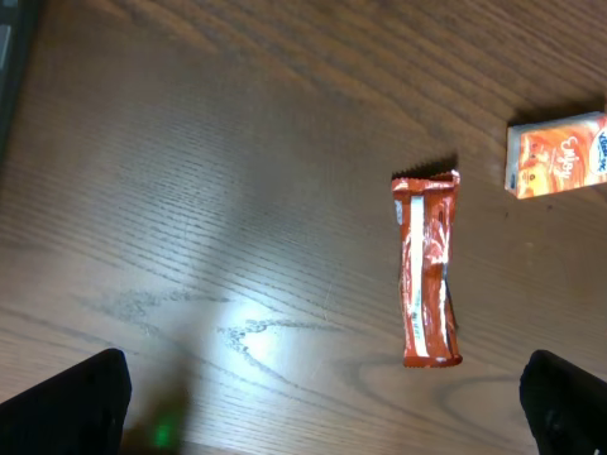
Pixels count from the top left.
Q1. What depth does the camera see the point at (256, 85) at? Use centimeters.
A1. 29.2

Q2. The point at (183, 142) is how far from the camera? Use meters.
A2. 0.304

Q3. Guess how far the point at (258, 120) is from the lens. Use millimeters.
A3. 301

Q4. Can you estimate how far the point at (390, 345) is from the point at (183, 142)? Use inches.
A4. 9.8

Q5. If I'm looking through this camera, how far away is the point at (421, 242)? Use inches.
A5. 12.7

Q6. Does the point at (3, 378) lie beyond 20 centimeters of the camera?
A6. Yes.

